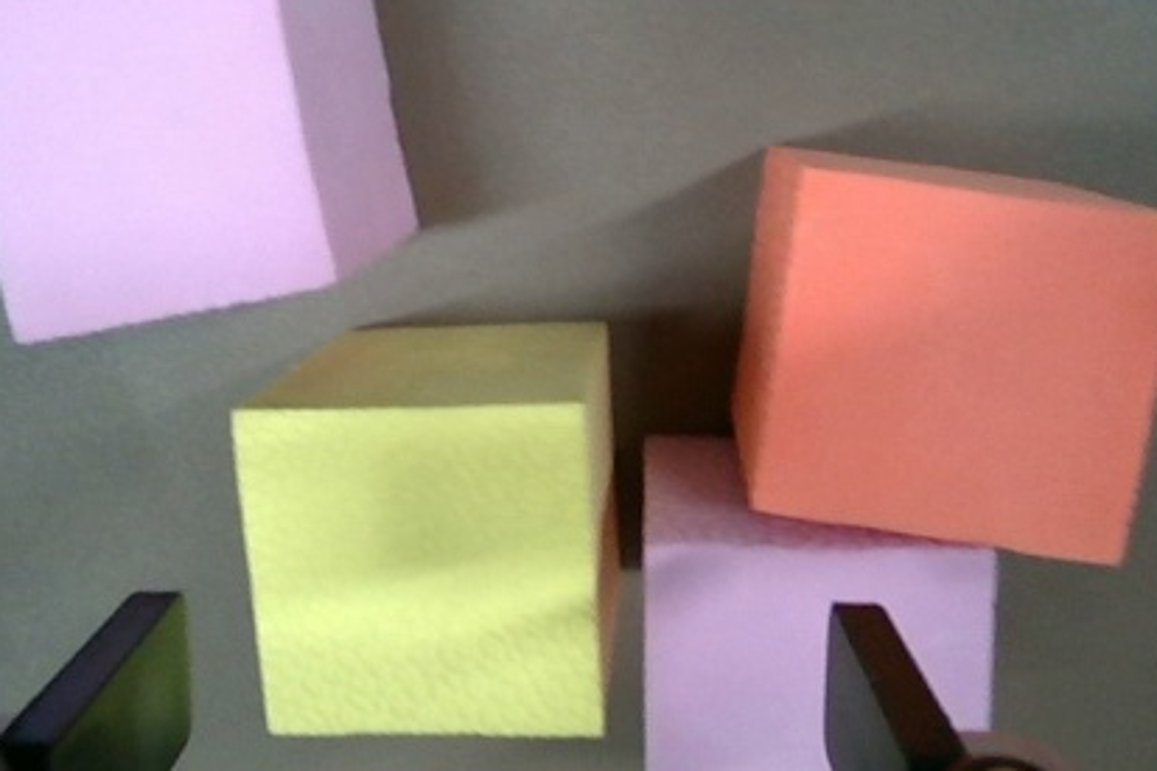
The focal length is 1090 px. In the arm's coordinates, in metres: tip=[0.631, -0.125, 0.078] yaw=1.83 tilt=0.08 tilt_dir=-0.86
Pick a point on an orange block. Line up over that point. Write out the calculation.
Orange block: at (956, 332)
Going straight down, the gripper lands at: (524, 599)
Offset right in the picture ≈ 0.072 m
Offset up in the picture ≈ 0.045 m
Picture right, in the arm's axes = (cos(yaw), sin(yaw)) = (cos(1.83), sin(1.83)) = (-0.256, 0.967)
Picture up, in the arm's axes = (-sin(yaw), cos(yaw)) = (-0.967, -0.256)
Move = offset right × picture right + offset up × picture up = 0.072 × (-0.256, 0.967) + 0.045 × (-0.967, -0.256) = (-0.062, 0.058) m
Target = tip + move = (0.631, -0.125) + (-0.062, 0.058) = (0.569, -0.067) m
Length of the move = √((-0.062)² + 0.058²) = 0.085 m
Lined up before the move (within 0.02 m)? 0.085 ≥ 0.02, so no
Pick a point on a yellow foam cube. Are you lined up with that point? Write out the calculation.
Yellow foam cube: at (421, 466)
Going straight down, the gripper lands at: (524, 599)
Offset right in the picture ≈ -0.016 m
Offset up in the picture ≈ 0.024 m
Picture right, in the arm's axes = (cos(yaw), sin(yaw)) = (cos(1.83), sin(1.83)) = (-0.256, 0.967)
Picture up, in the arm's axes = (-sin(yaw), cos(yaw)) = (-0.967, -0.256)
Move = offset right × picture right + offset up × picture up = -0.016 × (-0.256, 0.967) + 0.024 × (-0.967, -0.256) = (-0.019, -0.022) m
Target = tip + move = (0.631, -0.125) + (-0.019, -0.022) = (0.612, -0.147) m
Length of the move = √((-0.019)² + (-0.022)²) = 0.029 m
Lined up (within 0.02 m)? 0.029 ≥ 0.02, so no
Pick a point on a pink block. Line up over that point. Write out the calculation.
Pink block: at (166, 88)
Going straight down, the gripper lands at: (524, 599)
Offset right in the picture ≈ -0.056 m
Offset up in the picture ≈ 0.087 m
Picture right, in the arm's axes = (cos(yaw), sin(yaw)) = (cos(1.83), sin(1.83)) = (-0.256, 0.967)
Picture up, in the arm's axes = (-sin(yaw), cos(yaw)) = (-0.967, -0.256)
Move = offset right × picture right + offset up × picture up = -0.056 × (-0.256, 0.967) + 0.087 × (-0.967, -0.256) = (-0.070, -0.076) m
Target = tip + move = (0.631, -0.125) + (-0.070, -0.076) = (0.561, -0.201) m
Length of the move = √((-0.070)² + (-0.076)²) = 0.103 m
Lined up before the move (within 0.02 m)? 0.103 ≥ 0.02, so no
